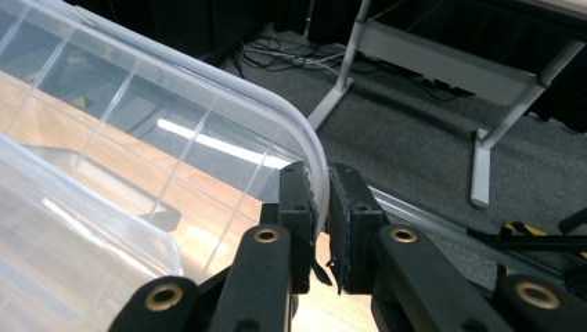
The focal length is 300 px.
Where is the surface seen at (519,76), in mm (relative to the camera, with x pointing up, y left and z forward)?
(357, -905, 1191)

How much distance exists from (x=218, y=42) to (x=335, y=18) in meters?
0.74

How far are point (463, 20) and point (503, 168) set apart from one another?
71.8 centimetres

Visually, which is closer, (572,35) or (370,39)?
(572,35)

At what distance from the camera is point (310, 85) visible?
161.8cm

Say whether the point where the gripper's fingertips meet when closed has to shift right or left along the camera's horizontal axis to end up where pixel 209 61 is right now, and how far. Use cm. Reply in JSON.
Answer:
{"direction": "left", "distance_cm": 42.4}

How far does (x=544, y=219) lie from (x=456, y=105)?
2.366ft

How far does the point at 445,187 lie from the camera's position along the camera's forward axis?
1280mm

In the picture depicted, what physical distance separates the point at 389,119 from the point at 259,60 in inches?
30.99

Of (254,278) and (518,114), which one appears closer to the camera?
(254,278)

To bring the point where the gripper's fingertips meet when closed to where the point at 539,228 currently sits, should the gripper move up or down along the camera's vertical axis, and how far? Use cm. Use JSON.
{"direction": "down", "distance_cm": 24.7}

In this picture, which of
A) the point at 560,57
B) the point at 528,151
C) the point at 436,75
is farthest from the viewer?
the point at 528,151

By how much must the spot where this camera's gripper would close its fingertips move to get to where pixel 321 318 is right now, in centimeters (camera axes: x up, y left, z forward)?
(-12.5, -1.6, 14.6)

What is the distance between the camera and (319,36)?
1872 millimetres

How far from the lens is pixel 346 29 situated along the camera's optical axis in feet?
5.87

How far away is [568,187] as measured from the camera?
138.0 centimetres

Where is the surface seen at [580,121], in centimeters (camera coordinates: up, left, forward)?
(23.7, -151.1, 157.1)

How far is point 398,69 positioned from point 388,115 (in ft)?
1.45

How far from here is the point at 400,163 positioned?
4.381 feet

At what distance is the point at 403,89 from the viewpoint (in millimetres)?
1718

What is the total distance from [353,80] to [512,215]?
1.00m

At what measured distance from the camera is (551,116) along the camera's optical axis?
1.62m

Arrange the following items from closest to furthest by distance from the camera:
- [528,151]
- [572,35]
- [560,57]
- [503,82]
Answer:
[572,35]
[560,57]
[503,82]
[528,151]

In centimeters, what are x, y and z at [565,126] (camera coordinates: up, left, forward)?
(22.2, -152.4, 167.1)

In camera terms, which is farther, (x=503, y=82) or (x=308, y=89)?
(x=308, y=89)

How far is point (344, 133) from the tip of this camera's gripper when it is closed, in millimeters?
1325

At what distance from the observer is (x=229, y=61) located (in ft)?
5.39
